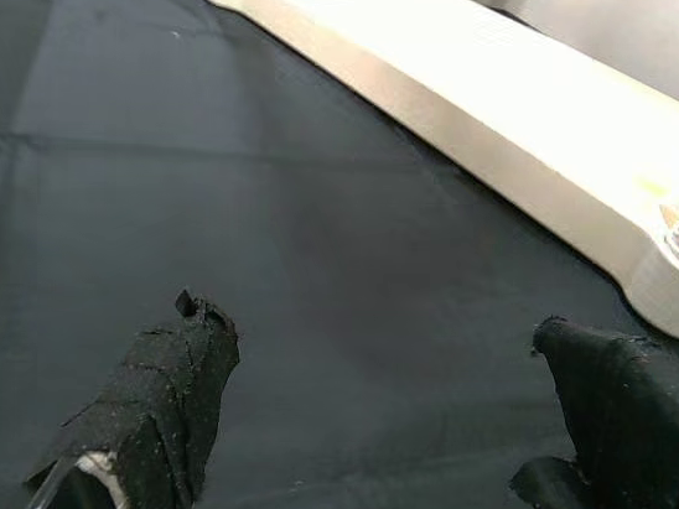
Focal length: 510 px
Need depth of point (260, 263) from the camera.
It's about 9.5 inches away.

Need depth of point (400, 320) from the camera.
It's about 9.2 inches away.

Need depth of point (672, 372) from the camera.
It's about 2.9 inches away.

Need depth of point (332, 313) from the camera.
It's about 8.9 inches away.

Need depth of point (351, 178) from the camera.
It's about 12.4 inches away.

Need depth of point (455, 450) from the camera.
It's about 7.4 inches away.

